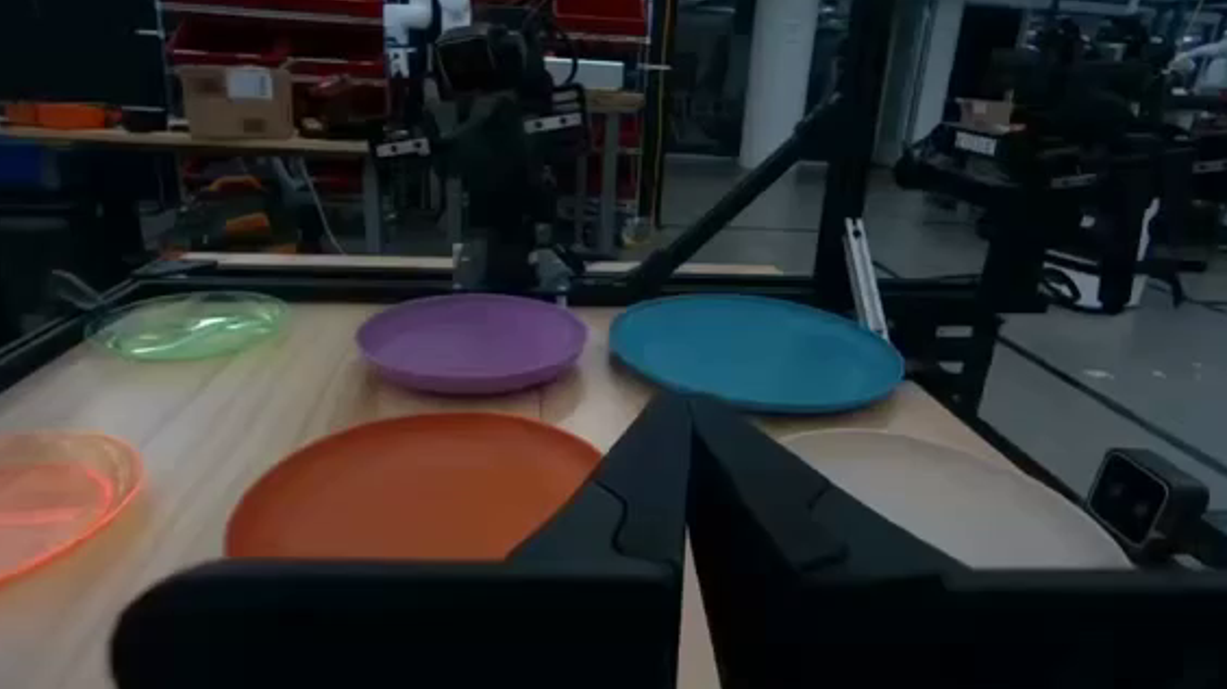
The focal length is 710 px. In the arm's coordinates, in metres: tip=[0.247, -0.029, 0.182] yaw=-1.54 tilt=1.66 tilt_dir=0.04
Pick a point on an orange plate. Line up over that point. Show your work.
Orange plate: pixel (420, 487)
Spot straight below the gripper: below the picture
Error right in the picture ≈ -0.127 m
Error up in the picture ≈ 0.283 m
Picture right, in the arm's axes = (cos(yaw), sin(yaw)) = (cos(-1.54), sin(-1.54)) = (0.031, -1.000)
Picture up, in the arm's axes = (-sin(yaw), cos(yaw)) = (1.000, 0.031)
Move = error right × picture right + error up × picture up = -0.127 × (0.031, -1.000) + 0.283 × (1.000, 0.031) = (0.279, 0.136) m
Target = tip + move = (0.247, -0.029) + (0.279, 0.136) = (0.526, 0.107) m
Length of the move = √(0.279² + 0.136²) = 0.310 m
Lined up before moving (within 0.02 m)? 0.310 ≥ 0.02, so no
